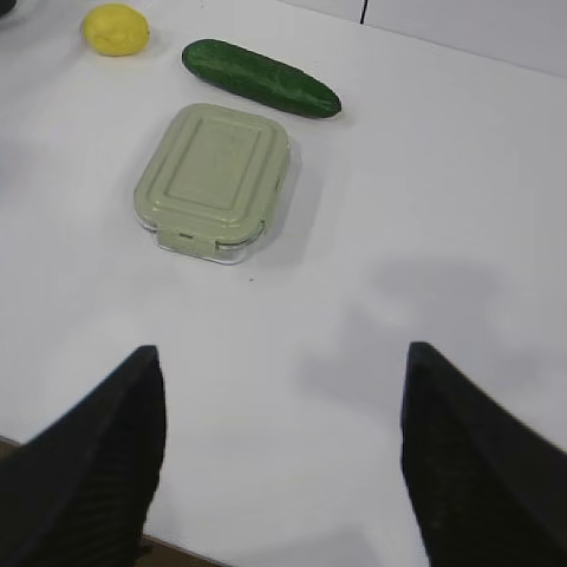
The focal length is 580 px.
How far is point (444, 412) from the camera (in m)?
0.094
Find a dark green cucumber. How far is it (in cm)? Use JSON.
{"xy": [235, 70], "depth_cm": 58.9}
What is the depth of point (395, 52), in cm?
67.6
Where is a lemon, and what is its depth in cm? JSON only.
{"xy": [115, 28], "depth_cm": 60.2}
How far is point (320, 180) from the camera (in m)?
0.554
